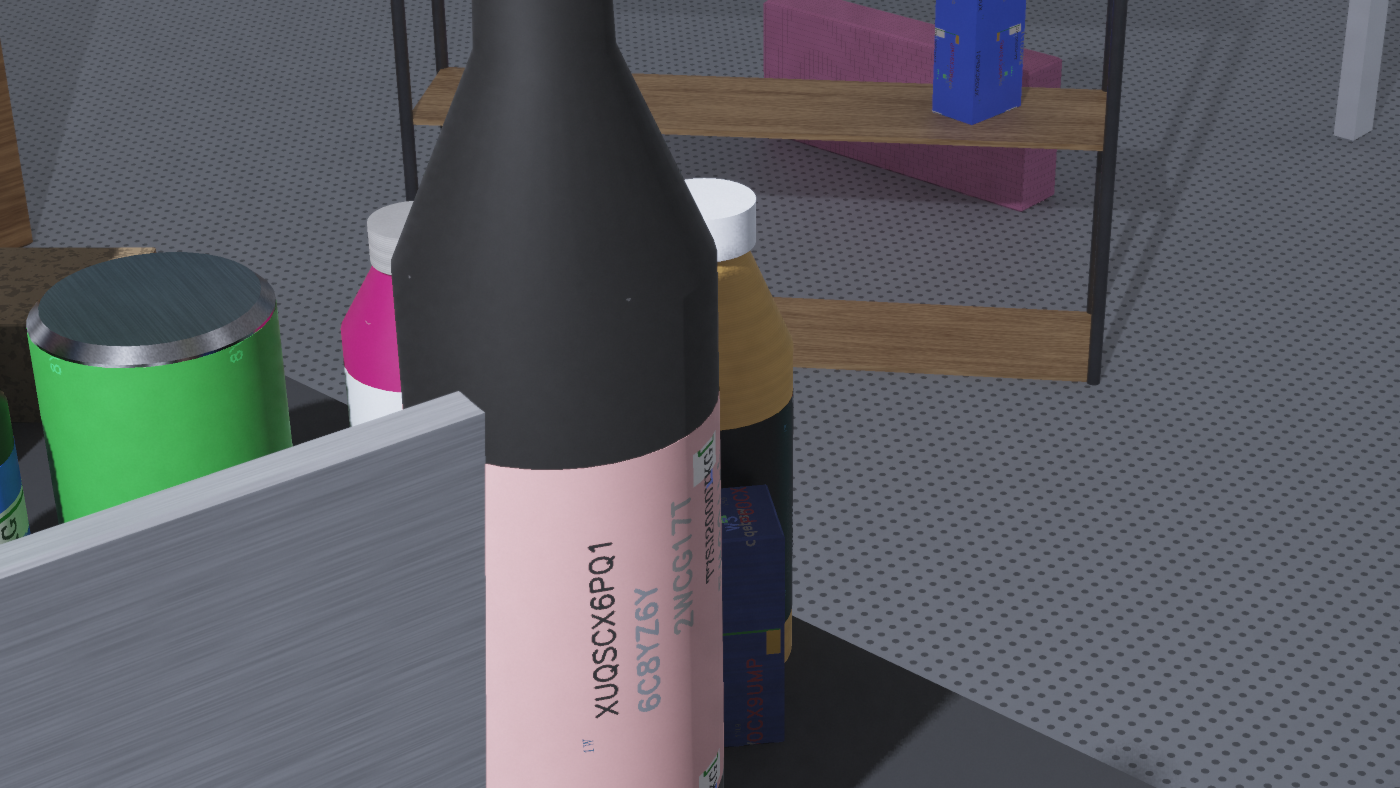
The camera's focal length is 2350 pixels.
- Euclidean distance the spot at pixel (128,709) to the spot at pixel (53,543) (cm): 4
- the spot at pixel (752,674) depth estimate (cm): 68
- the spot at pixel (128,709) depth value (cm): 39
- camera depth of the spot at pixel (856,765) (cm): 68
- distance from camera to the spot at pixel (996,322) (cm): 288
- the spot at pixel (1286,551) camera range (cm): 241
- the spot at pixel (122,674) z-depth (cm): 38
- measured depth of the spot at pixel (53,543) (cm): 37
